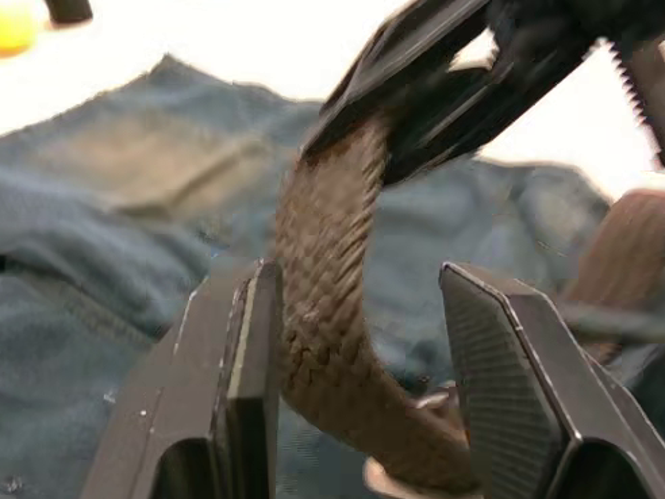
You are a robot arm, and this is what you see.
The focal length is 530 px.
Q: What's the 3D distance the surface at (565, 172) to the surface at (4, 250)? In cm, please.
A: approximately 33.8 cm
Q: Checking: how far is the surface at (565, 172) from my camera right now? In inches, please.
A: approximately 13.5 in
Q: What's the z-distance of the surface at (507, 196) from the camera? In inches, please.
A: approximately 14.0 in
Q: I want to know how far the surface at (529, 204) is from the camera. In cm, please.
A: approximately 34.1 cm
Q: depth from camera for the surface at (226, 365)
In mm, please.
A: approximately 64 mm
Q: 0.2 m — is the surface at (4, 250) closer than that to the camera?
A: no
